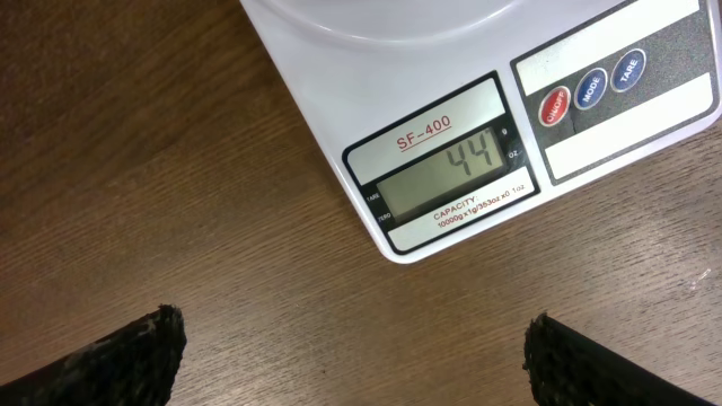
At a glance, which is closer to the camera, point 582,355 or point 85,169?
point 582,355

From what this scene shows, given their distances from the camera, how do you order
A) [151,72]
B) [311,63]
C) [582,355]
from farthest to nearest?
[151,72] → [311,63] → [582,355]

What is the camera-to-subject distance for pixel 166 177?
7.08 inches

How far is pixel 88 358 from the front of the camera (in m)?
0.067

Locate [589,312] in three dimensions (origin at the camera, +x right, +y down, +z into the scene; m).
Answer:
(0.118, 0.057, 0.188)

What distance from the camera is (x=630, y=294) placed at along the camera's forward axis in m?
0.184

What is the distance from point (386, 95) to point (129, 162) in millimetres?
131

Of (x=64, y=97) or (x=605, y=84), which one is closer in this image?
(x=605, y=84)

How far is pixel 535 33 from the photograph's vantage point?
13.4cm

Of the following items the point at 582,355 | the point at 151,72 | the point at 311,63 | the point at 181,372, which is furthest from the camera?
the point at 181,372

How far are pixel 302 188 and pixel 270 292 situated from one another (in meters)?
0.060

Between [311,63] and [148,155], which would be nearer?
[311,63]

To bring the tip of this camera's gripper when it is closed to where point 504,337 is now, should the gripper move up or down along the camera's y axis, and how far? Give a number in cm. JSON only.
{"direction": "down", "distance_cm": 3.8}

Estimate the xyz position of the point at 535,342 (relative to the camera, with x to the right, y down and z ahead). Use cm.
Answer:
(4.6, 3.7, 9.6)

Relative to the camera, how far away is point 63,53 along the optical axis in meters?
0.167

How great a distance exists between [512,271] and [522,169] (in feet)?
0.190

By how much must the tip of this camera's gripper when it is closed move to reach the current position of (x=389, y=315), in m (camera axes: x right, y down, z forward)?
(0.016, 0.025, 0.099)

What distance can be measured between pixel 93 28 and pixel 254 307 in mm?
153

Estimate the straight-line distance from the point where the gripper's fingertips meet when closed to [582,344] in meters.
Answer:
0.051

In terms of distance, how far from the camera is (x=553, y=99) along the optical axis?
0.468ft

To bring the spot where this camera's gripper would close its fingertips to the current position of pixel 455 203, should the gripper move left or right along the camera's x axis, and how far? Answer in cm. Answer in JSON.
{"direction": "right", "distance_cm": 4.1}

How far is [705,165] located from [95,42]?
0.931 feet

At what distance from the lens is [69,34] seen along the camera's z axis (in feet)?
0.539

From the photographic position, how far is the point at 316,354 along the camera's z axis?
0.203 m

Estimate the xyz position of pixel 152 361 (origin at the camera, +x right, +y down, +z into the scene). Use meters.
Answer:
(-0.047, 0.035, 0.081)

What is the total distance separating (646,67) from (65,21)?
245 mm

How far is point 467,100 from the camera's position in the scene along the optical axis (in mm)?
143
